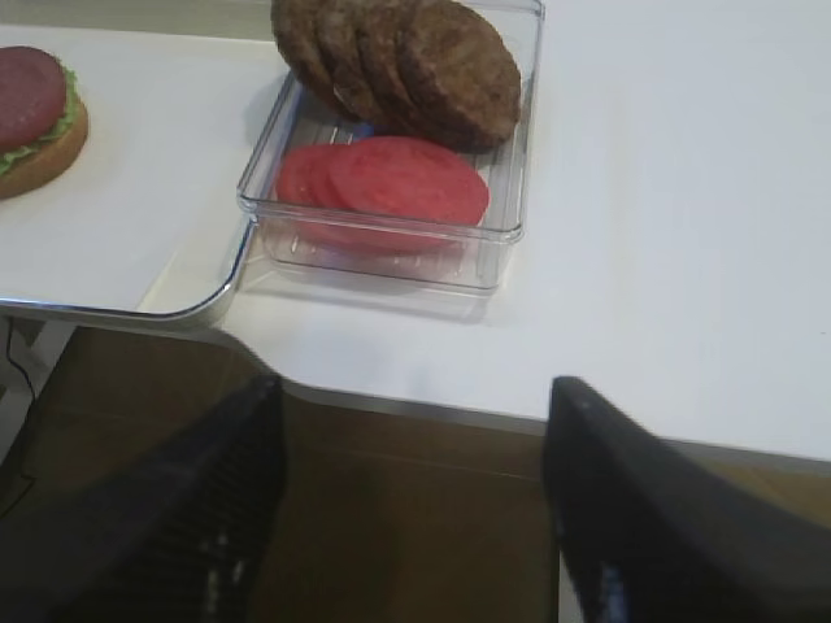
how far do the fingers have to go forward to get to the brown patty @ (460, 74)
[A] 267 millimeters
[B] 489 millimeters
A
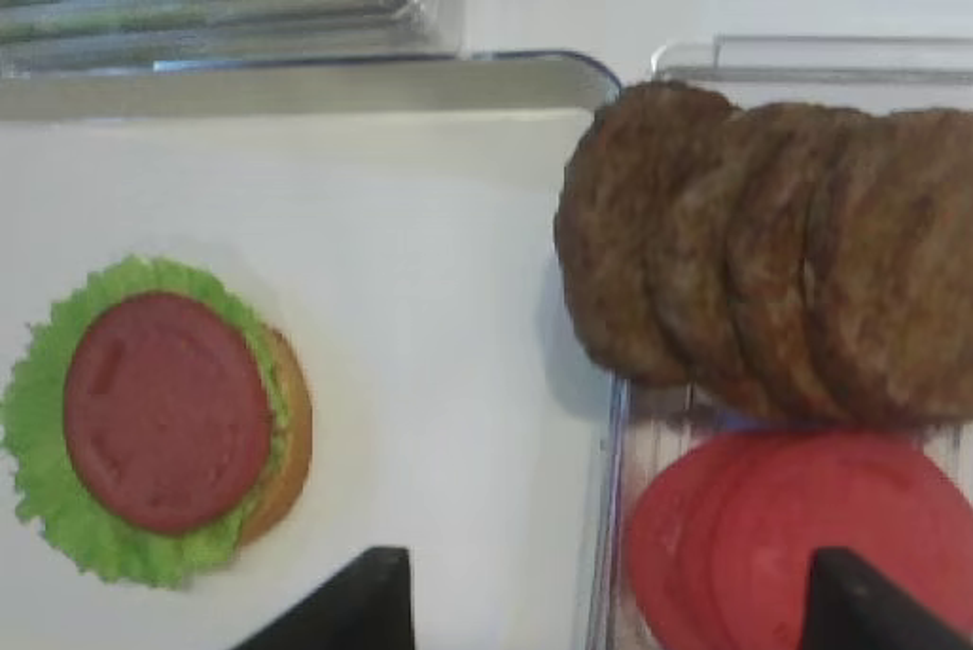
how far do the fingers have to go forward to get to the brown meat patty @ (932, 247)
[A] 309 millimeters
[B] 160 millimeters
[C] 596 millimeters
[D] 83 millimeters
B
